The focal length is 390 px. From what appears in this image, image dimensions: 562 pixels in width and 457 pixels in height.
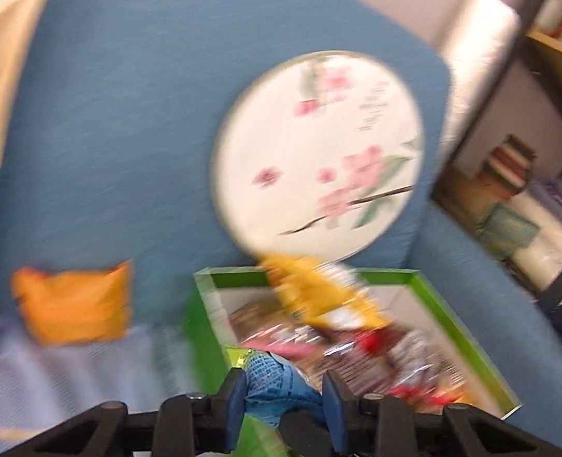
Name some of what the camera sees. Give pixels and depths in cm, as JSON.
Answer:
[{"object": "orange packet", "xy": [74, 304], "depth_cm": 25.1}, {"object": "green-rimmed box", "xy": [203, 327], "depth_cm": 28.1}, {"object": "small blue snack packet", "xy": [276, 387], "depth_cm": 12.7}, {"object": "yellow snack bag", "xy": [315, 291], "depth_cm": 30.3}]

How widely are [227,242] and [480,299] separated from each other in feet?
0.901

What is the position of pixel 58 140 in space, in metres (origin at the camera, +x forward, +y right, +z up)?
(0.227, -0.151, 0.065)

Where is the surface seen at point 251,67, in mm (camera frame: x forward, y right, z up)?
(281, -23, 127)

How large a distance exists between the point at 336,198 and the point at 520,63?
0.473 metres

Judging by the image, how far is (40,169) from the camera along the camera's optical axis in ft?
0.741

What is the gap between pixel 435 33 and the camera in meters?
0.433

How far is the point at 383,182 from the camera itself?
1.163ft

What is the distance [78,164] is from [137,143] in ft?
0.144

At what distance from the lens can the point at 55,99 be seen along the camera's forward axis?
0.217 metres

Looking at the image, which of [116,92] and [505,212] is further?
[505,212]

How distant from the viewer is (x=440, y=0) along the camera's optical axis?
40.7 cm

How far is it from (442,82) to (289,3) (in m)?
0.213

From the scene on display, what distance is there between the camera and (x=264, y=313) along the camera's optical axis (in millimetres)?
320

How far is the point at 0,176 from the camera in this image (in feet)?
0.690

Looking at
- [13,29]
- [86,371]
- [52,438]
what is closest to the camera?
[52,438]

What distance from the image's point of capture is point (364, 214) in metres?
0.364

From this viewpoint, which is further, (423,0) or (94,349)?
(423,0)
